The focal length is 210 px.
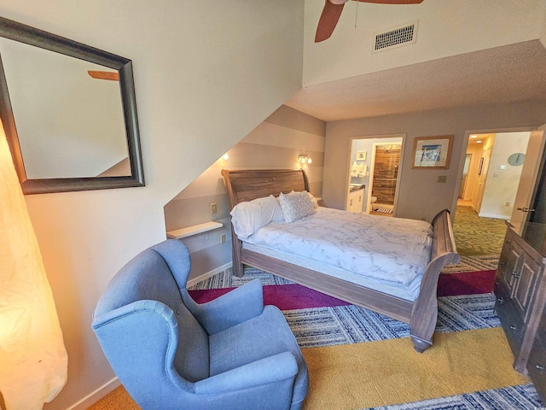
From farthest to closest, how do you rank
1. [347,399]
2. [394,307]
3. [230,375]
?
[394,307] → [347,399] → [230,375]

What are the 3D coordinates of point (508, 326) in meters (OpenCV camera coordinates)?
(1.88, 0.97, 1.68)

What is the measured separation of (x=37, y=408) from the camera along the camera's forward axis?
0.93m

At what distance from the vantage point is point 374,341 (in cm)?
179

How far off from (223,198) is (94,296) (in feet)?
5.78

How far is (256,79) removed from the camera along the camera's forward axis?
6.57 ft

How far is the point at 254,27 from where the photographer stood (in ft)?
6.34

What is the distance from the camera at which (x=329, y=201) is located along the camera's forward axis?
514 cm

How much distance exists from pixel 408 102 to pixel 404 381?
3.58 meters

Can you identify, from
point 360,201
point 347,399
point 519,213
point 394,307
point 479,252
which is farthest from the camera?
point 360,201

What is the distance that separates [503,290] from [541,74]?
2311 millimetres

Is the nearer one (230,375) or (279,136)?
(230,375)

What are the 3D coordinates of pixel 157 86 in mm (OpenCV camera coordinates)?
(-742, -758, 1352)

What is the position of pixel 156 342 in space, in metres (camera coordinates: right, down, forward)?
(-0.43, 0.51, 0.78)

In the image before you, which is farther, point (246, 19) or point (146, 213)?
point (246, 19)

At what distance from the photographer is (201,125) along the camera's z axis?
63.6 inches

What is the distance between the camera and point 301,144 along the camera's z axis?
13.6 ft

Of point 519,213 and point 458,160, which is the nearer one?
point 519,213

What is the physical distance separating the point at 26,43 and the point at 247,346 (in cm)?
182

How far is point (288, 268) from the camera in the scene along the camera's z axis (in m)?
2.43

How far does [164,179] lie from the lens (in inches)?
57.6

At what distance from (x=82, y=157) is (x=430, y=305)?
248cm

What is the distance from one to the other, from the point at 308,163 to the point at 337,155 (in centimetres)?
88
